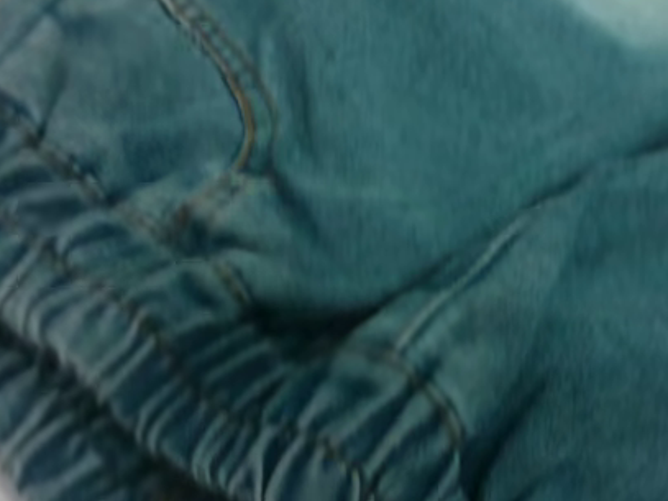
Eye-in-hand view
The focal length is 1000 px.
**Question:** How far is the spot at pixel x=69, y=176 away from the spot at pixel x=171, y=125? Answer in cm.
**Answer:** Around 3.2 centimeters, point to point.

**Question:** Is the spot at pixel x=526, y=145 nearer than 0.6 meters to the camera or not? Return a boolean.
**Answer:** True

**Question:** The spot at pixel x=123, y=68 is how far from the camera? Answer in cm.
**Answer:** Looks like 26.2 centimeters.

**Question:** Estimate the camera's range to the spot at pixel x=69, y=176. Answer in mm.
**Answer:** I'd estimate 232 millimeters.

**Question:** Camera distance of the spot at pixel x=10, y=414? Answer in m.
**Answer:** Around 0.204 meters.

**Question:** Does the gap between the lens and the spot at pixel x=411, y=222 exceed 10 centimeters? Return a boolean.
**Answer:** True

